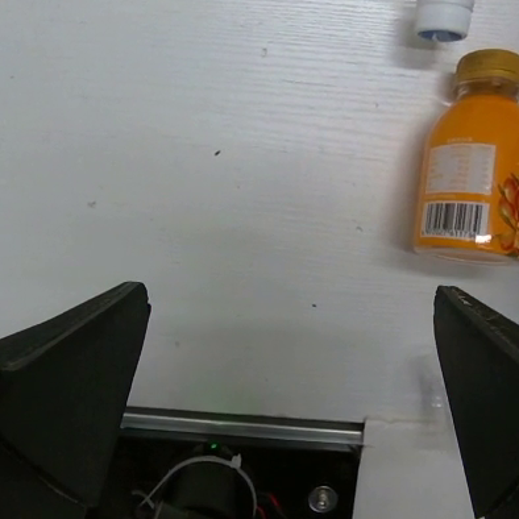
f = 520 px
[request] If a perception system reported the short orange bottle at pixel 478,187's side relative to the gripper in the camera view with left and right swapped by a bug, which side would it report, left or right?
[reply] left
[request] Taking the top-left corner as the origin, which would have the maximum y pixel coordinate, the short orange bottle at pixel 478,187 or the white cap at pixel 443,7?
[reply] the short orange bottle
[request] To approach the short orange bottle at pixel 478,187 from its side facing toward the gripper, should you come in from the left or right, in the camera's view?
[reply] left
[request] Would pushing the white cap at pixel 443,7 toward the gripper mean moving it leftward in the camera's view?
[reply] yes
